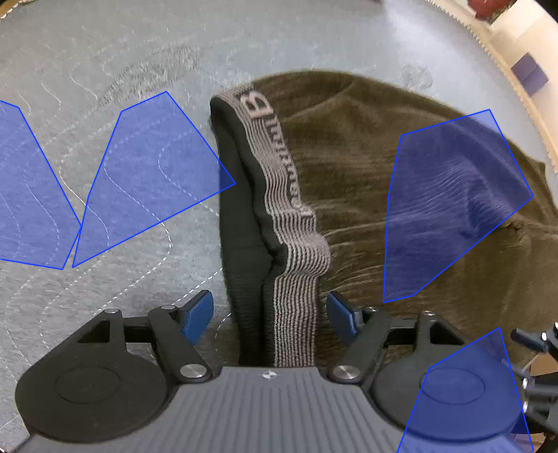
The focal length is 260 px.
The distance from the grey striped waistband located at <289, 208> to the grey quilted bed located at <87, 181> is 17.9 centimeters.
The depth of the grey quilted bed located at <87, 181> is 19.3 centimeters.
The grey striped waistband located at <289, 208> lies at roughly 18.6 centimeters from the camera.
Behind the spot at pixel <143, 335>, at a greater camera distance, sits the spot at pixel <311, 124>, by 13.2 centimeters.
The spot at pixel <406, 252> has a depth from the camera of 20.5 centimeters.
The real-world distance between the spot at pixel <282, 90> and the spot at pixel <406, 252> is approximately 18.2 centimeters.
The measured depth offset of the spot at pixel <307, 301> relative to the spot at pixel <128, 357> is 10.7 centimeters.
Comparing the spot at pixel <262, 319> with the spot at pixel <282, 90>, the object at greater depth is the spot at pixel <282, 90>.
